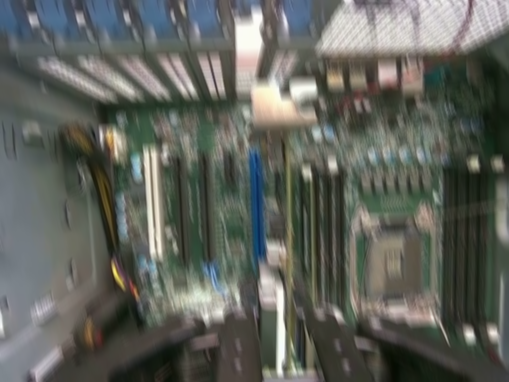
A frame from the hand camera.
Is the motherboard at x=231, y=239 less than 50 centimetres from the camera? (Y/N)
Y
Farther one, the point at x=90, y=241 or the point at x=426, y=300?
point at x=426, y=300
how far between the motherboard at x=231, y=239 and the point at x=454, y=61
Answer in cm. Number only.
22.1
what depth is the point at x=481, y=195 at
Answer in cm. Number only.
26.4
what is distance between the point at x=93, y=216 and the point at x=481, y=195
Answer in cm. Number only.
31.5
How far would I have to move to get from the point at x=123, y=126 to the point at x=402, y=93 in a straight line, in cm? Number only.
21.6
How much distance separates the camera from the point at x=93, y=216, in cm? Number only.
23.0
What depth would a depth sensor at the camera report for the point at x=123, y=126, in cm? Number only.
24.8
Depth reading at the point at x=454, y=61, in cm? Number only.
23.5
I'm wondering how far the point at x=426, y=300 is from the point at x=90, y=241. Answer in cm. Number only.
27.6
